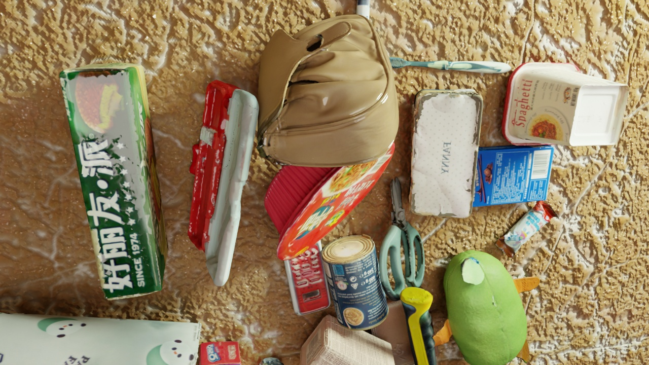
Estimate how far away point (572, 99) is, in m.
0.564
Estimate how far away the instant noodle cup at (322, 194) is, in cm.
55.8
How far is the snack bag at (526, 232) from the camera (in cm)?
72.7
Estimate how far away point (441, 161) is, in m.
0.592
